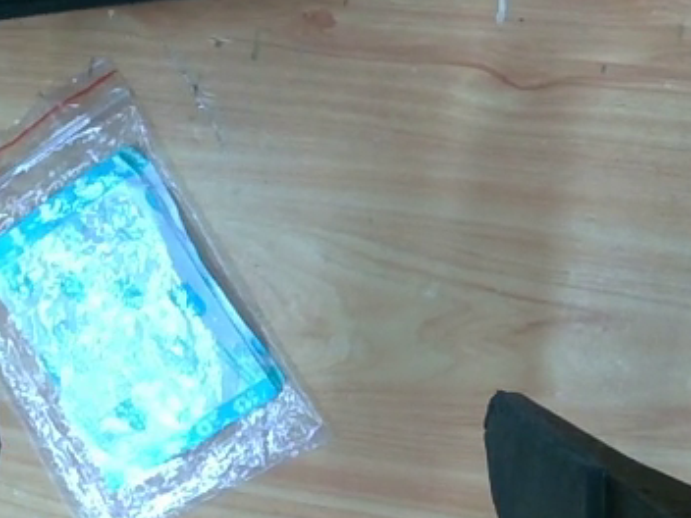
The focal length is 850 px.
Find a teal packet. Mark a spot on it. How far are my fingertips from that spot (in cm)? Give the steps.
Where the fingertips would meet: at (239, 414), depth ≈ 14.9 cm
Teal packet: at (69, 258), depth ≈ 26.2 cm
Ahead = object depth − fingertip depth = 26.2 − 14.9 = 11.3 cm
Right of the fingertips ≈ -5.7 cm
Down from the fingertips ≈ -3.4 cm
Total distance = √(ahead² + right² + down²) = √(11.3² + (-5.7)² + (-3.4)²) = 13.1 cm
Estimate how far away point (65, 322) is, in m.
0.266
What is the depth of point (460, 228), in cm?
24.2
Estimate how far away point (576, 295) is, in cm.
23.7
